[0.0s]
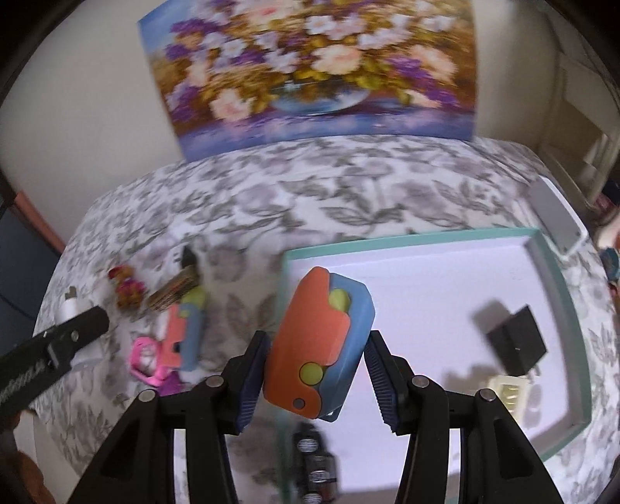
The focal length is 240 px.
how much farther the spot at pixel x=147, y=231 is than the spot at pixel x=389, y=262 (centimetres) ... 11
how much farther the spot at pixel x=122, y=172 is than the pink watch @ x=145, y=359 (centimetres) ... 27
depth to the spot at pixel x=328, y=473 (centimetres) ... 12
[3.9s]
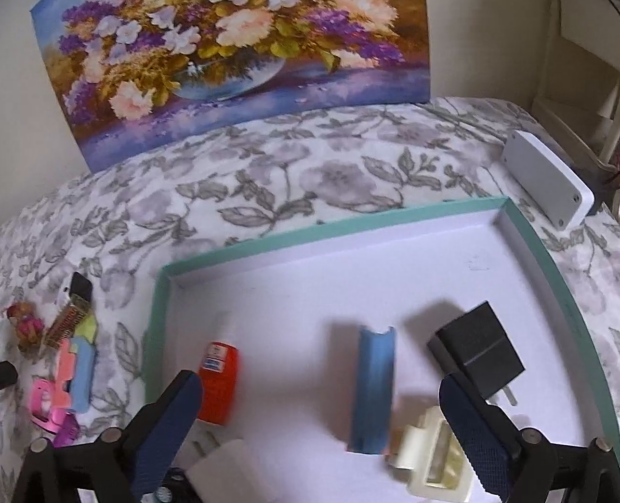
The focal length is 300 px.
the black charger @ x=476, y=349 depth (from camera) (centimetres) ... 14
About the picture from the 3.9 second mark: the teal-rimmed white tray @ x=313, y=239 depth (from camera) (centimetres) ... 22
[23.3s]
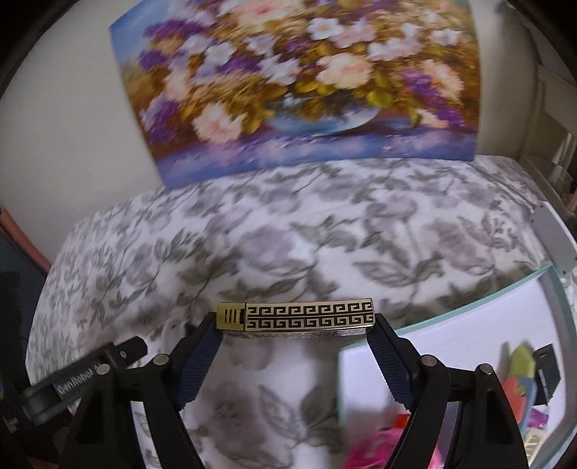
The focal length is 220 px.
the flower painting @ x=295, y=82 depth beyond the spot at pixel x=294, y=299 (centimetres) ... 4
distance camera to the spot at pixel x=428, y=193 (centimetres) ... 25
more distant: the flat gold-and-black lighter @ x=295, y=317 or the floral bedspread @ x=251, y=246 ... floral bedspread
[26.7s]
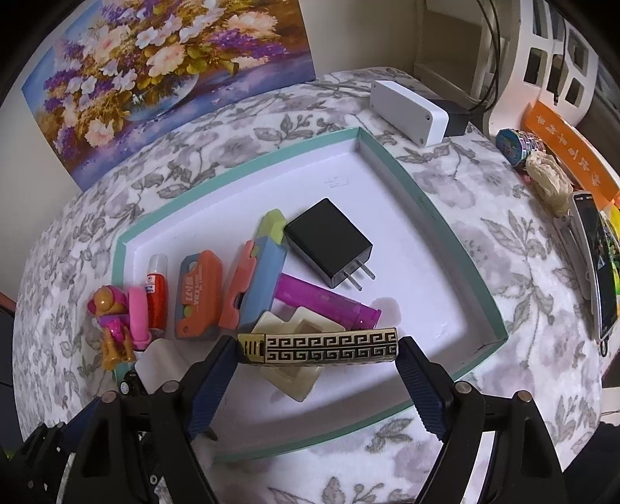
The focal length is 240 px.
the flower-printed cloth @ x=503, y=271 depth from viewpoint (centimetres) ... 16
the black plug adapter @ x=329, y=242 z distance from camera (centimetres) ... 16
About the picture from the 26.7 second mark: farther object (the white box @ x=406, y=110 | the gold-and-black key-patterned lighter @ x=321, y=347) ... white box
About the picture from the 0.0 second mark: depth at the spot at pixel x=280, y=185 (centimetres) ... 30
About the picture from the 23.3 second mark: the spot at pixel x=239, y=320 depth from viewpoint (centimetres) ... 11
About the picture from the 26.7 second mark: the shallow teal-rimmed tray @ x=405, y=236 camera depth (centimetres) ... 18
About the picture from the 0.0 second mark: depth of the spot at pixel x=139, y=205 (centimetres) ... 40
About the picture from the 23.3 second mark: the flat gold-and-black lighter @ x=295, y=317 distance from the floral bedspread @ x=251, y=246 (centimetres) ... 14
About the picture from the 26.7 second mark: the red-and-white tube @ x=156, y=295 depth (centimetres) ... 18
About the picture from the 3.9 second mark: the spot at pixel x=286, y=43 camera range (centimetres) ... 32
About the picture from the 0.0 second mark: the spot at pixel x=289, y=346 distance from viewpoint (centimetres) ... 10
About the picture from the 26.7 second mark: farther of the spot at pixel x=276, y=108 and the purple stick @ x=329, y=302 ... spot at pixel x=276, y=108
